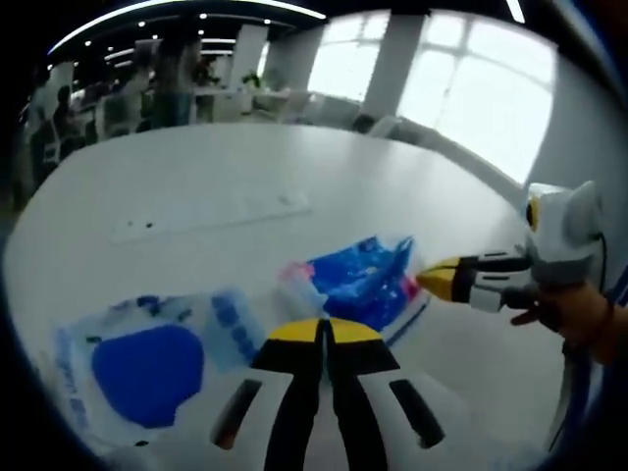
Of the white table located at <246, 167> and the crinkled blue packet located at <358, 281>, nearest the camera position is the crinkled blue packet.
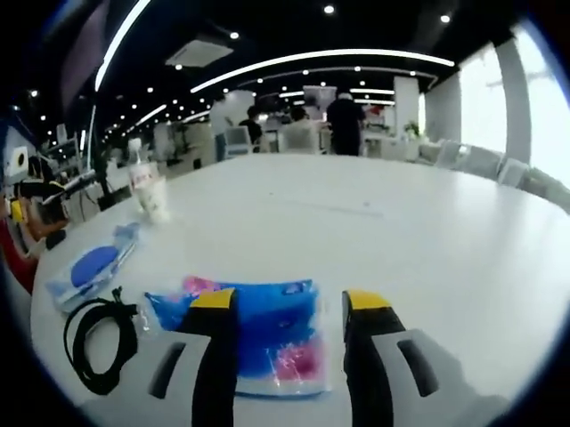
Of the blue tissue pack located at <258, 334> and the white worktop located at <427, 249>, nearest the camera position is the blue tissue pack.
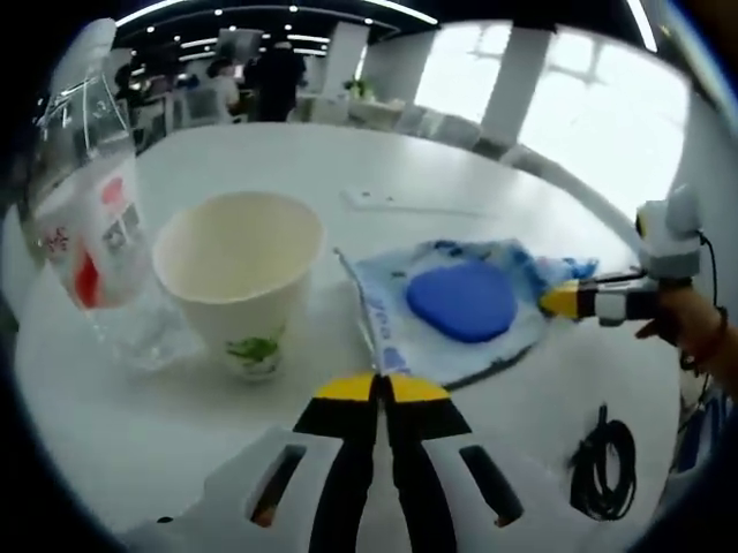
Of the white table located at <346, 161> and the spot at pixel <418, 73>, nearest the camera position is the white table located at <346, 161>.
